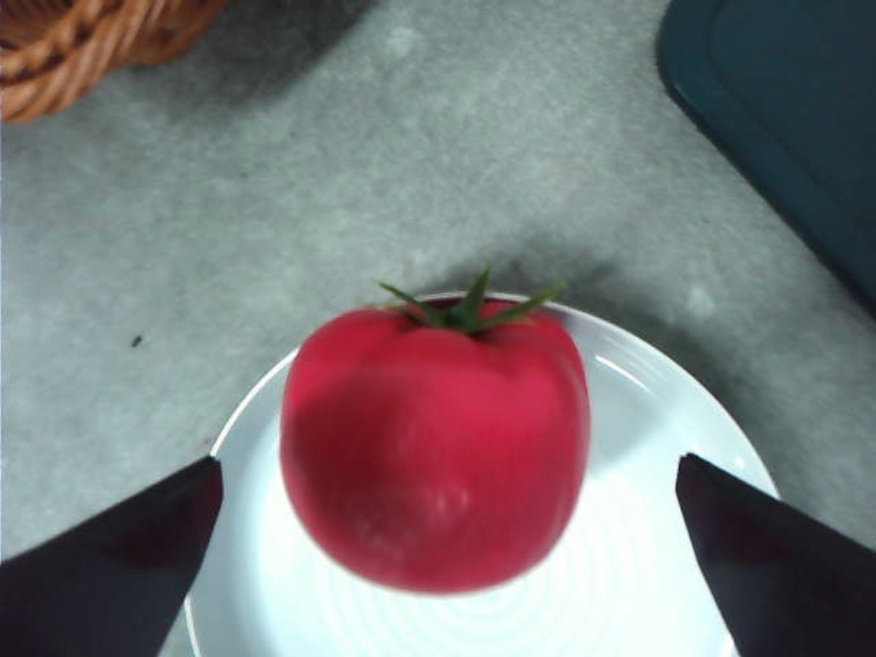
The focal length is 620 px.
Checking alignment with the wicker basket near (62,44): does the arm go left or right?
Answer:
left
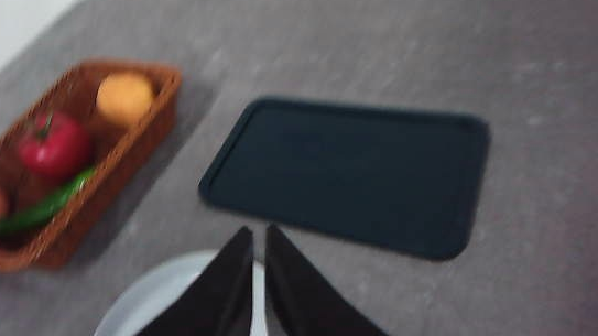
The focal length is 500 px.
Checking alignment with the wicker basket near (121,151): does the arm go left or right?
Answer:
left
